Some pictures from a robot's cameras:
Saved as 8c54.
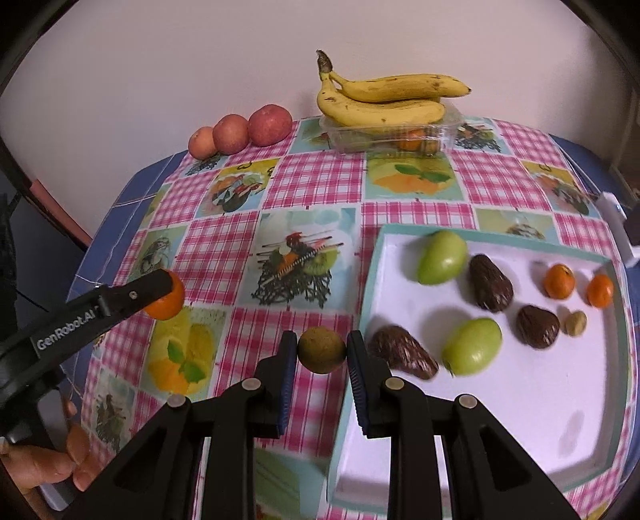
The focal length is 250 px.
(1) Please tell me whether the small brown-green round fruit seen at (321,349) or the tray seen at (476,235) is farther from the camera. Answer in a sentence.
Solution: Comparing the tray seen at (476,235) and the small brown-green round fruit seen at (321,349), the more distant object is the tray.
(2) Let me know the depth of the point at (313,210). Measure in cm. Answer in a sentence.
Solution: The z-distance from the camera to the point at (313,210) is 27.1 cm.
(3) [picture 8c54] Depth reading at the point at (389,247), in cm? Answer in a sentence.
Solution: The z-distance from the camera to the point at (389,247) is 22.2 cm.
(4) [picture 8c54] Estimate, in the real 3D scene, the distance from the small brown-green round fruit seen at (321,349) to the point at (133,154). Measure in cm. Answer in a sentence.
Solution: The estimated distance from the point at (133,154) to the small brown-green round fruit seen at (321,349) is 78.5 cm.
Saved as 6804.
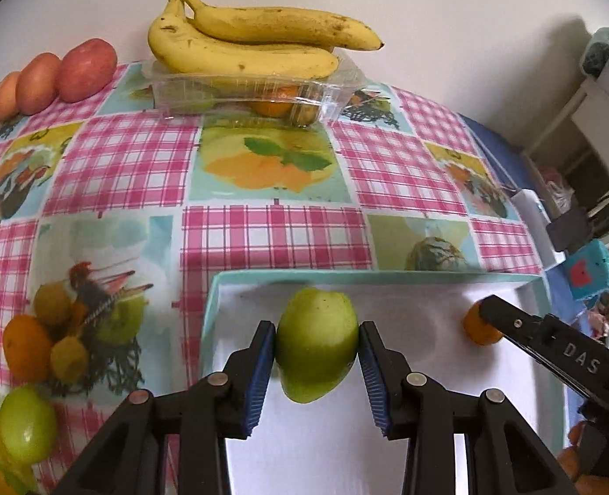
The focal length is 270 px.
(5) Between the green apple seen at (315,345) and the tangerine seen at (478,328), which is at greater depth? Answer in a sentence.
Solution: Between the green apple seen at (315,345) and the tangerine seen at (478,328), the object deeper in the scene is the tangerine.
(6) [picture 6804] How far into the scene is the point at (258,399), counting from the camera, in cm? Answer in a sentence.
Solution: Looking through the camera, the point at (258,399) is about 7.8 cm away.
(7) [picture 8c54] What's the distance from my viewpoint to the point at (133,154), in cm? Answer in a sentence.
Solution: The point at (133,154) sits 50.9 cm from the camera.
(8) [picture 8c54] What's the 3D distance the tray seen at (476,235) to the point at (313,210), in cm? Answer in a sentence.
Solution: Measured point to point, the tray seen at (476,235) and the point at (313,210) are 17.4 cm apart.
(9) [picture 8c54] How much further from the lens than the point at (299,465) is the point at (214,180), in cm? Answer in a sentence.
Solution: The depth of the point at (214,180) exceeds that of the point at (299,465) by 20.8 cm.
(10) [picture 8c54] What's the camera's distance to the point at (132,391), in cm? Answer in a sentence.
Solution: Seen from the camera, the point at (132,391) lies at a depth of 21.7 cm.
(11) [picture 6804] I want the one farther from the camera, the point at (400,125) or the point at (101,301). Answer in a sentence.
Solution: Of the point at (400,125) and the point at (101,301), the more distant from the viewpoint is the point at (400,125).
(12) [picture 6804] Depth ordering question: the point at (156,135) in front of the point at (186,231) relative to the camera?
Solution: Nope.
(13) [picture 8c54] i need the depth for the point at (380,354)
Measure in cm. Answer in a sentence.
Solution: From where the picture was taken, the point at (380,354) is about 16.1 cm away.
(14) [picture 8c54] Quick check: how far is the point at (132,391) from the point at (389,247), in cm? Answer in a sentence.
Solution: The straight-line distance between the point at (132,391) and the point at (389,247) is 34.9 cm.
